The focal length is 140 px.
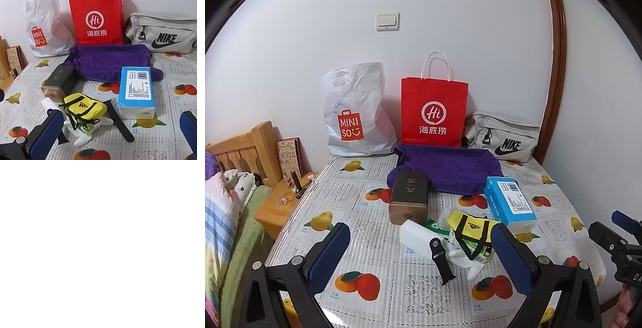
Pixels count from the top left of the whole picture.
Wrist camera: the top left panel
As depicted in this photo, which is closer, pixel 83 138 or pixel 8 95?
pixel 83 138

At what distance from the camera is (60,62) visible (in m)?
0.637

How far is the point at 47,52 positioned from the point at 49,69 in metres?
0.114

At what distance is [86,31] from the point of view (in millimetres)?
623

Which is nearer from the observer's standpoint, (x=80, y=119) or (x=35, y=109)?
(x=80, y=119)

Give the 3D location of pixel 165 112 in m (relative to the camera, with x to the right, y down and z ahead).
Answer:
(0.182, 0.091, 0.336)

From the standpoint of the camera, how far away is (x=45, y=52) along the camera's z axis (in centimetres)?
66.7

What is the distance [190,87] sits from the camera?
38.2cm

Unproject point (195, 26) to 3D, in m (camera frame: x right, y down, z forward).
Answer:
(0.436, -0.246, 0.476)

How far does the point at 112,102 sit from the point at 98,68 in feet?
0.590

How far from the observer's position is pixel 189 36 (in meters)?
0.491

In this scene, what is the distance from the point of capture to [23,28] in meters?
0.813

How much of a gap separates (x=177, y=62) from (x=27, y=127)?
24.07 inches

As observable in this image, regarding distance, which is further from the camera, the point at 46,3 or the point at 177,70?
the point at 46,3

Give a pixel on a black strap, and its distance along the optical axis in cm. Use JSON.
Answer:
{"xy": [121, 125], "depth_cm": 33.0}

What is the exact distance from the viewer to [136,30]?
57.6cm

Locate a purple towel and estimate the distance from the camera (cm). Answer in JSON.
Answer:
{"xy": [110, 62], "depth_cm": 56.7}

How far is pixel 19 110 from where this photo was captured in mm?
423

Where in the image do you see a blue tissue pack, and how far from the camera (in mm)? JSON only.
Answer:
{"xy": [137, 88], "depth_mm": 346}

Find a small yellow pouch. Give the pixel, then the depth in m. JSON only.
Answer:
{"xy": [85, 106], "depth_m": 0.332}

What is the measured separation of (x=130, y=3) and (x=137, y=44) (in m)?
0.230
